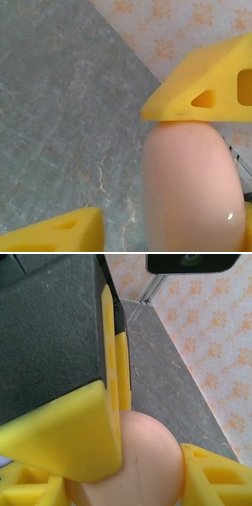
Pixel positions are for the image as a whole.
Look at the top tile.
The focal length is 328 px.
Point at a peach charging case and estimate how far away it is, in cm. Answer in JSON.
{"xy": [192, 209], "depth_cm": 7.1}
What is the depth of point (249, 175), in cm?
79.3
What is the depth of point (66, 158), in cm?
44.2
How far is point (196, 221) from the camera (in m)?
0.071
